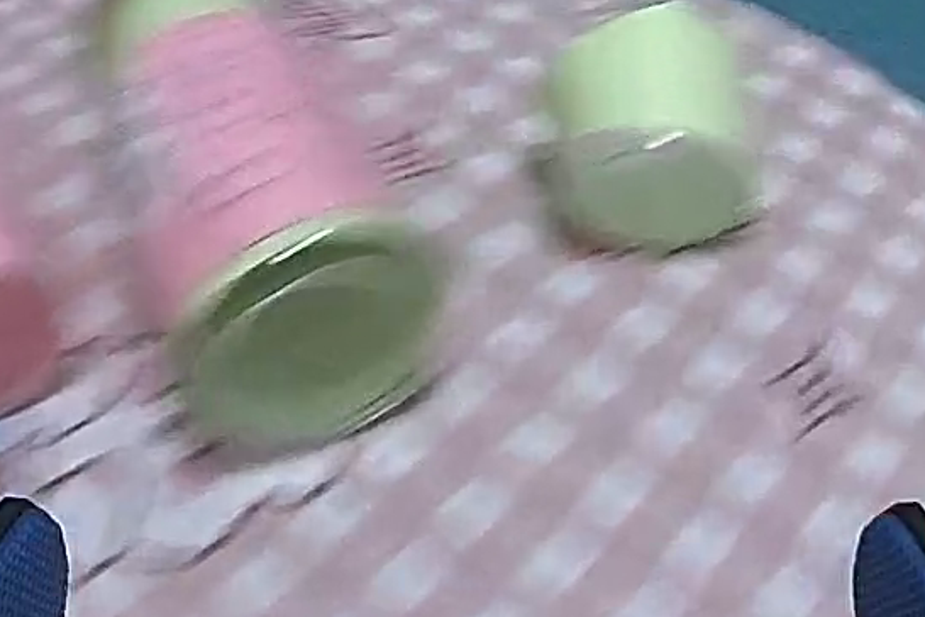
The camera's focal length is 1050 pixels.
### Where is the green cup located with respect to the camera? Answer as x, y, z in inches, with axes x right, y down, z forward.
[2.0, -0.6, 10.8]

